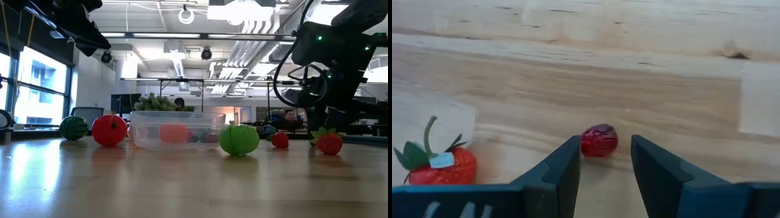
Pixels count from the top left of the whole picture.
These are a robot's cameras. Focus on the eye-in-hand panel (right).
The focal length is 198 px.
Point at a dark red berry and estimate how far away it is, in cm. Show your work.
Position in the image: (599, 140)
Endpoints: (599, 124), (599, 157)
Apparent size = 157 − 124 = 33 px
True size ≈ 1.9 cm
Depth = focal length × true size ÷ apparent size = 198 × 1.9 ÷ 33 = 11.4 cm
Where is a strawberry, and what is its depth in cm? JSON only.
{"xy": [437, 166], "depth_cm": 10.4}
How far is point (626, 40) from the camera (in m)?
0.13
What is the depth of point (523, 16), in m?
0.14
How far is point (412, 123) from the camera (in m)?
0.14
